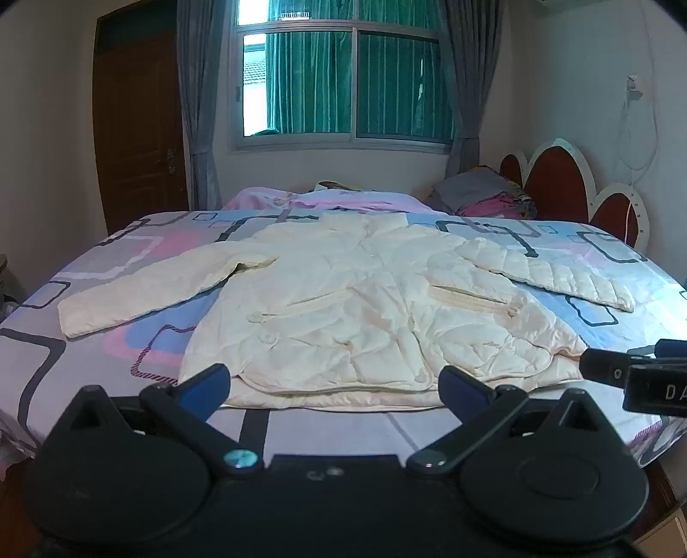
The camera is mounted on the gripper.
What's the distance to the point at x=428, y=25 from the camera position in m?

1.626 m

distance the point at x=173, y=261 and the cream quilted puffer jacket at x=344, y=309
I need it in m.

0.355 m

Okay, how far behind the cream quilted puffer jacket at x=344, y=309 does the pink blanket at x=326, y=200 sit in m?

0.681 m

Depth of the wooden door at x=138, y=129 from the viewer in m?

1.736 m

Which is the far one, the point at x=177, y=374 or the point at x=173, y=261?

The point at x=173, y=261

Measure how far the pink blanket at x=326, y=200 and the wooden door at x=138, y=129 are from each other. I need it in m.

1.764 m

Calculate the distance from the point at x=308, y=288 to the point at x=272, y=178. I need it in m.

1.834 m

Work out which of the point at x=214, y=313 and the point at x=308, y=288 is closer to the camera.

The point at x=214, y=313

